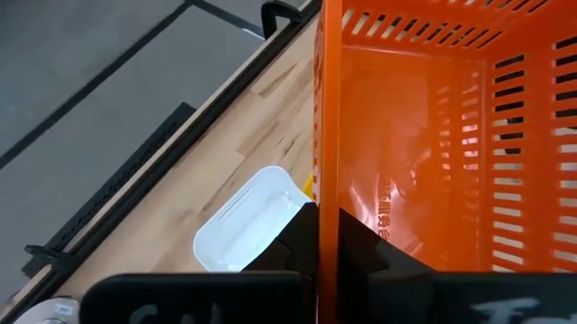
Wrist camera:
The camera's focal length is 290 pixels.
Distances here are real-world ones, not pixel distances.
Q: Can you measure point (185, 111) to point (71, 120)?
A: 1.22 m.
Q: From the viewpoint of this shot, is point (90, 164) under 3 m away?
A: Yes.
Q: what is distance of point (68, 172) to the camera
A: 1.53 m.
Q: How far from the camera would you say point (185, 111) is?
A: 0.90 m.
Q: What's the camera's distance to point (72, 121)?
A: 1.66 m.
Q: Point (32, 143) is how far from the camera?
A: 1.62 m.
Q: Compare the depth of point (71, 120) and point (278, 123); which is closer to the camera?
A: Point (278, 123).
